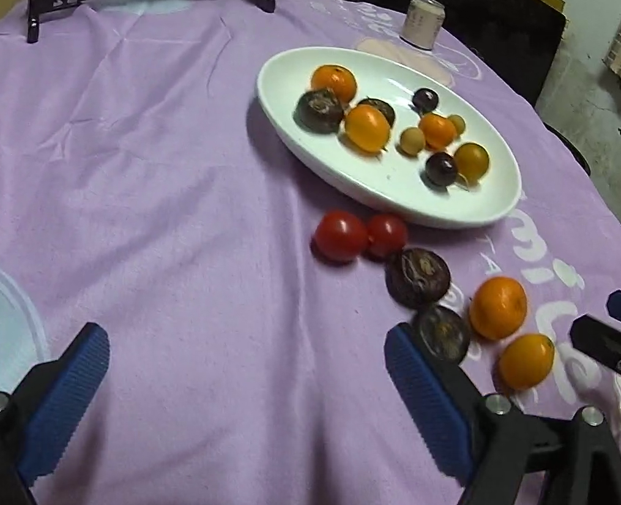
viewer distance to the spot at pixel <532, 119> = 49 cm
the spot at pixel <390, 192> depth (from camera) = 28 cm
camera range to the spot at pixel <174, 357> = 17 cm
farther-by the spot at pixel <257, 3> vs the spot at pixel <154, 309> = 35 cm
the spot at pixel <243, 409> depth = 16 cm
